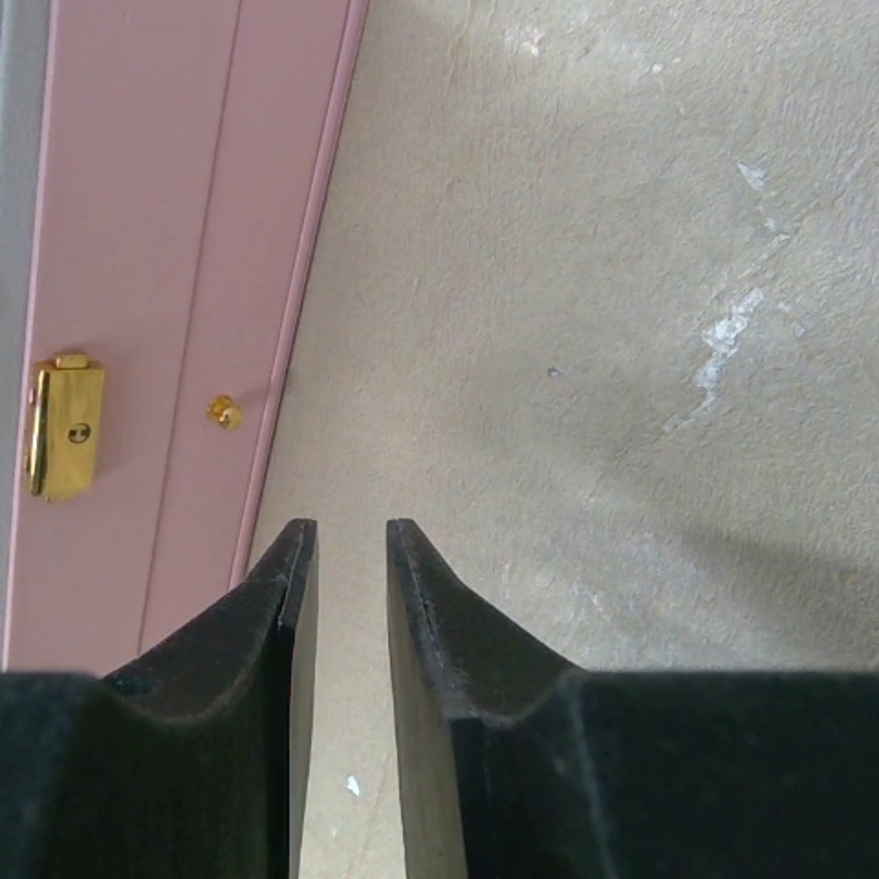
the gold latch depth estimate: 18 cm.
